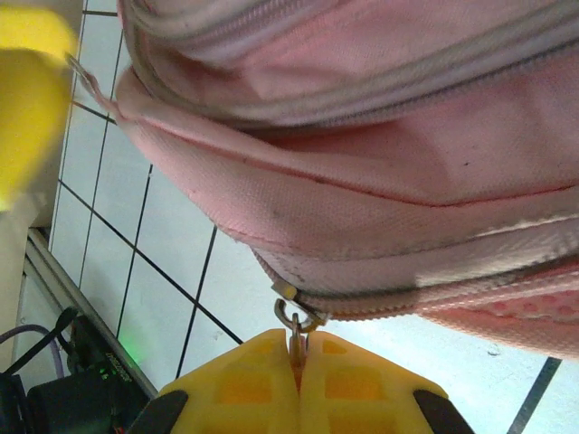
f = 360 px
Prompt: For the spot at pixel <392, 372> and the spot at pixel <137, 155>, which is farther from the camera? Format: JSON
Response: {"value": "spot at pixel <137, 155>"}

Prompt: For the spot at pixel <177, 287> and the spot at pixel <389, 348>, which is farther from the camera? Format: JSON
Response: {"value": "spot at pixel <177, 287>"}

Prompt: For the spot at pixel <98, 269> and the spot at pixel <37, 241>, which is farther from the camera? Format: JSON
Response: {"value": "spot at pixel <37, 241>"}

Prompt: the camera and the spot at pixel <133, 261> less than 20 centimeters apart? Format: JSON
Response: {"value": false}

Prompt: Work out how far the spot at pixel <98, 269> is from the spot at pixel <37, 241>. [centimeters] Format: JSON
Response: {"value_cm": 20.0}

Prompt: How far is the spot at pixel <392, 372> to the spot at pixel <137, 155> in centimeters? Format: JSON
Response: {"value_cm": 31.3}

